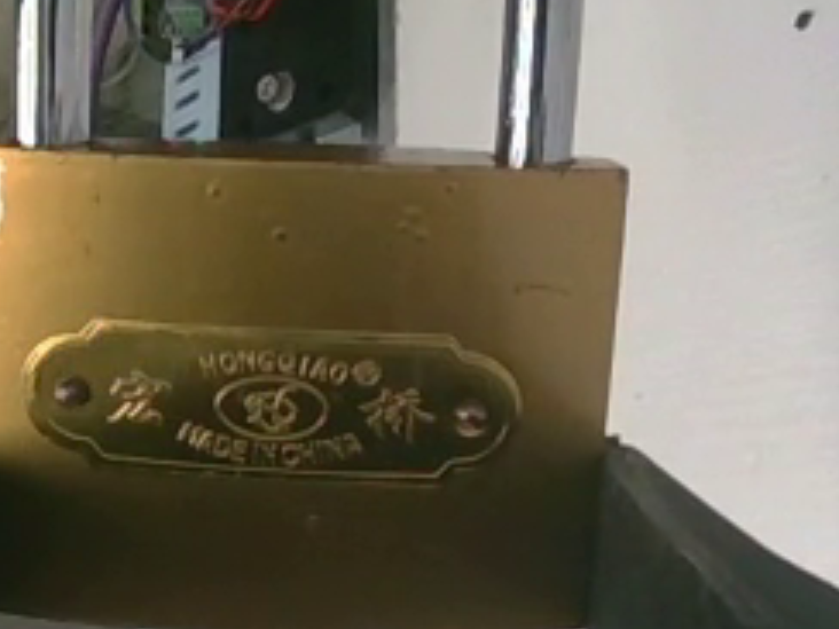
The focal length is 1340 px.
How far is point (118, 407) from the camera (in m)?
0.13
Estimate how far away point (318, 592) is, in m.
0.14
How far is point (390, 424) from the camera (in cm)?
13.4
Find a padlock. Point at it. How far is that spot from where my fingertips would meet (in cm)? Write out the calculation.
Where the fingertips would meet: at (288, 470), depth ≈ 14.9 cm
Padlock: at (290, 386), depth ≈ 13.2 cm
Forward = object depth - fingertip depth = 13.2 - 14.9 = -1.7 cm
Right of the fingertips ≈ 0.0 cm
Down from the fingertips ≈ -1.0 cm
Straight-line distance = sqrt(forward^2 + right^2 + down^2) = sqrt((-1.7)^2 + 0.0^2 + (-1.0)^2) = 2.0 cm
